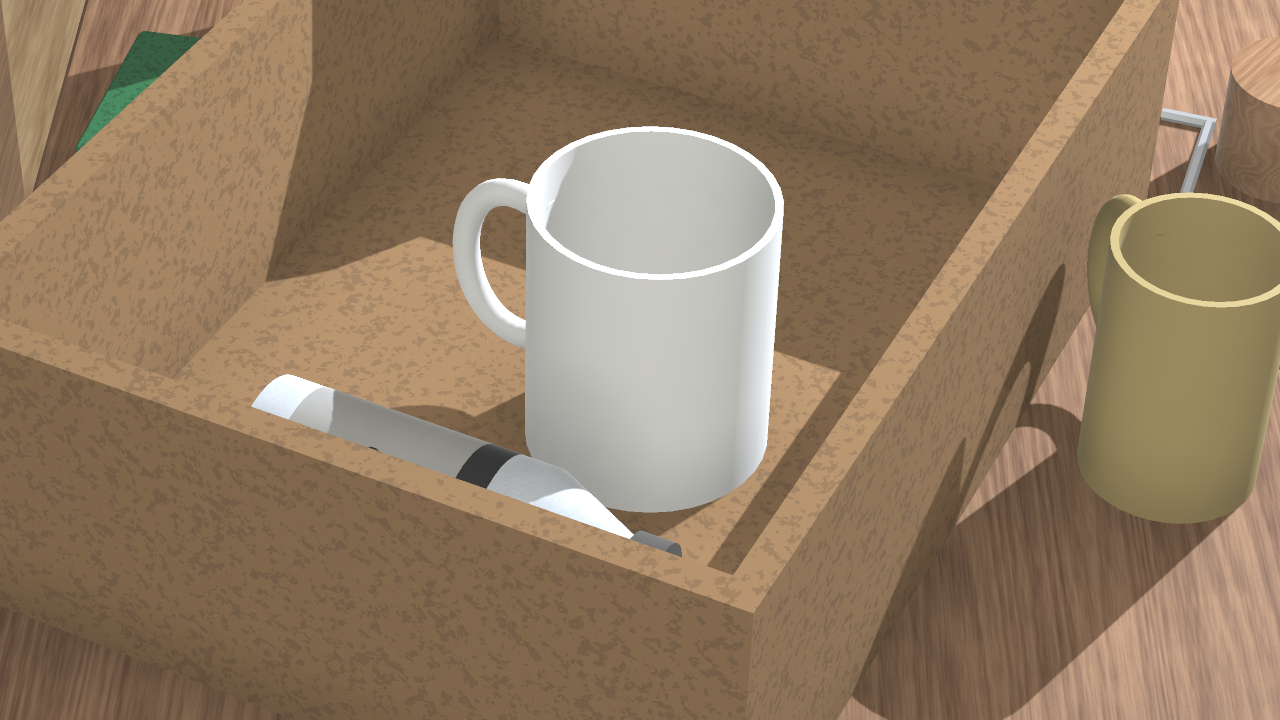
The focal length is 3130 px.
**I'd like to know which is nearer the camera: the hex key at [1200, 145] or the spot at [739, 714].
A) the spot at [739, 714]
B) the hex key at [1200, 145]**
A

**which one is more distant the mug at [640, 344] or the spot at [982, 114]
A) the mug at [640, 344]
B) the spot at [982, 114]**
B

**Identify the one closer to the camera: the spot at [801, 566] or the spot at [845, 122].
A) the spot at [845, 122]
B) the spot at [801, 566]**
B

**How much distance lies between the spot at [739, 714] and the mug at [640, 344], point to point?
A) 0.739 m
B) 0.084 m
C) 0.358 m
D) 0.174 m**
D

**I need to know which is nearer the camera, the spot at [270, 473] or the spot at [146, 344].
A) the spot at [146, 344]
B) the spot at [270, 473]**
B

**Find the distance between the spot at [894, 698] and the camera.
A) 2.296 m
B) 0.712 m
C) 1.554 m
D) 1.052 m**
D

